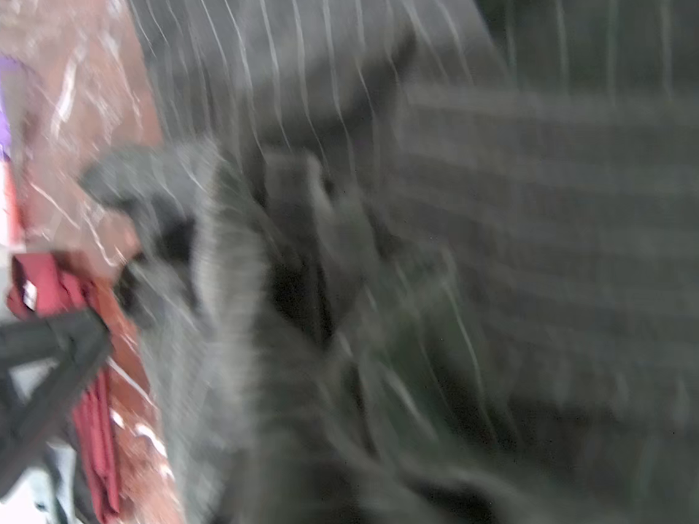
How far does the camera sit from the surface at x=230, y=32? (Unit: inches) 7.5 in
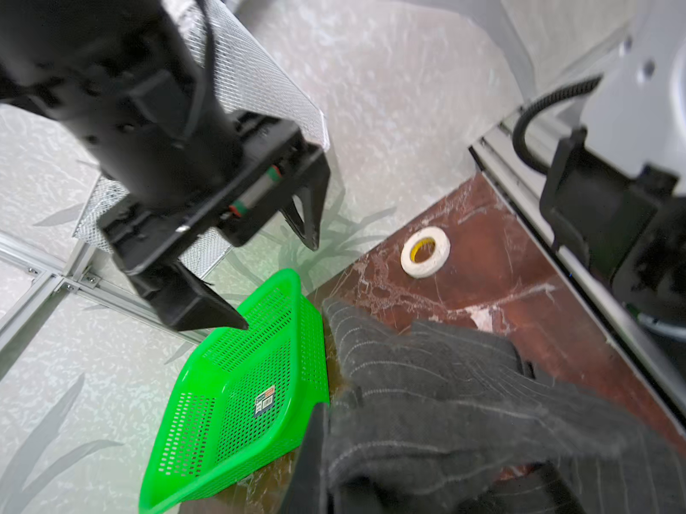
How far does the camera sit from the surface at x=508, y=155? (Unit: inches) 16.0 in
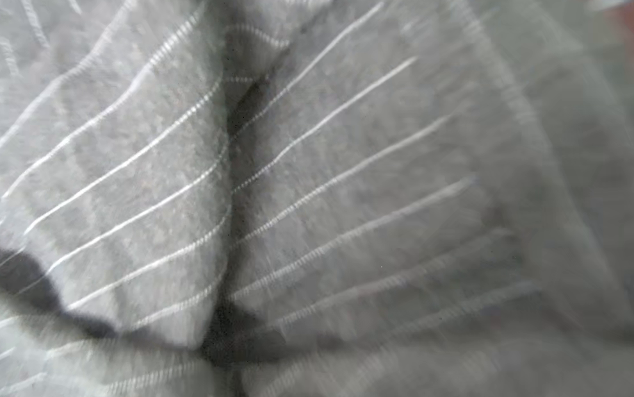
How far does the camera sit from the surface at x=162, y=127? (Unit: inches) 3.9 in
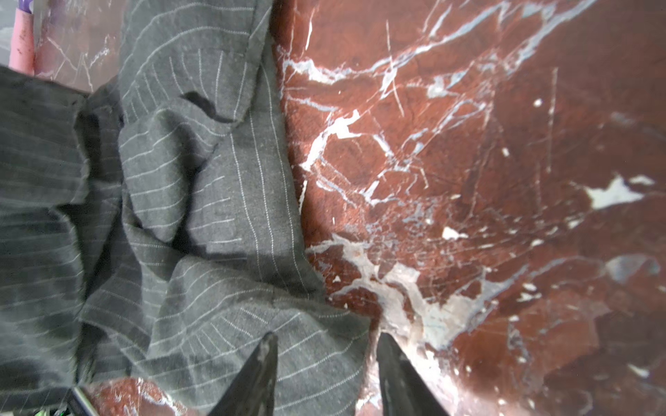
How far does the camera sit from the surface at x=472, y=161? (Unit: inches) 3.8 in
